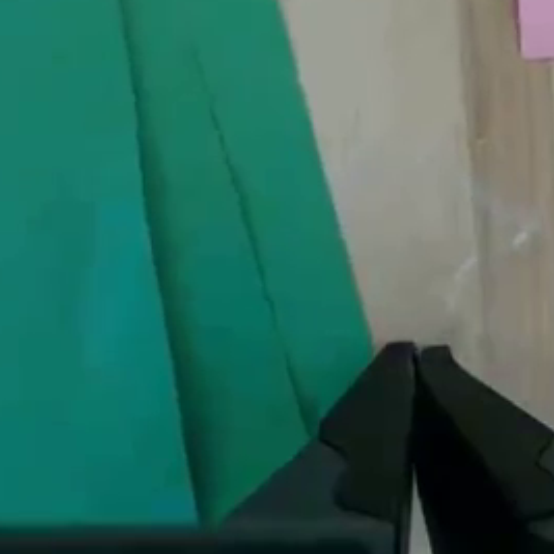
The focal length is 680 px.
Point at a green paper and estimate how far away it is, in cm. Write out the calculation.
Pixel: (233, 376)
Edge pixels: (148, 215), (240, 198)
Size in pixels = sqrt((240 - 148)^2 + (215 - 198)^2) = 94 px
Physical size ≈ 1.4 cm
Distance = focal length * physical size / size in pixels = 680 * 1.4 / 94 = 10.1 cm
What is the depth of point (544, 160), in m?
0.101
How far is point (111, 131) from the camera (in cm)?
10.2
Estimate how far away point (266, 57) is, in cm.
10.1
